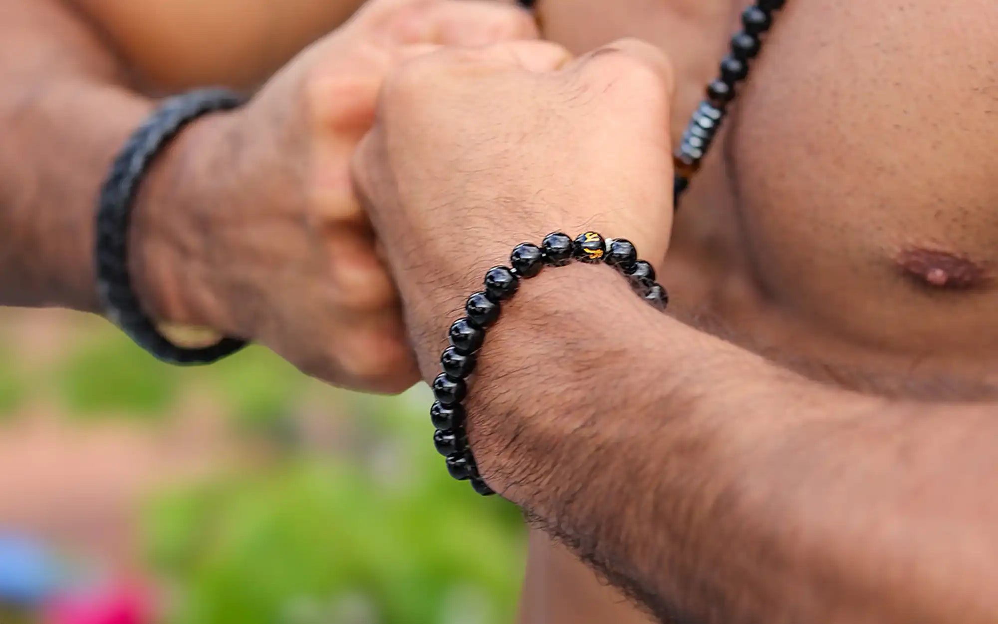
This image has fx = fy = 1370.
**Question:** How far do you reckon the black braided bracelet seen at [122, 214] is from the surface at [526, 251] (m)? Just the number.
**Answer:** 0.15

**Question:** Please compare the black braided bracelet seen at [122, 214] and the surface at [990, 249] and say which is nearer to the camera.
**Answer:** surface at [990, 249]

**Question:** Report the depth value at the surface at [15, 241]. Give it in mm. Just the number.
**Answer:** 405

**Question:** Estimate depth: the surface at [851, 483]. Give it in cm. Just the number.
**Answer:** 22

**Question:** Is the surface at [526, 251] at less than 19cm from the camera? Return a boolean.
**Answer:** false

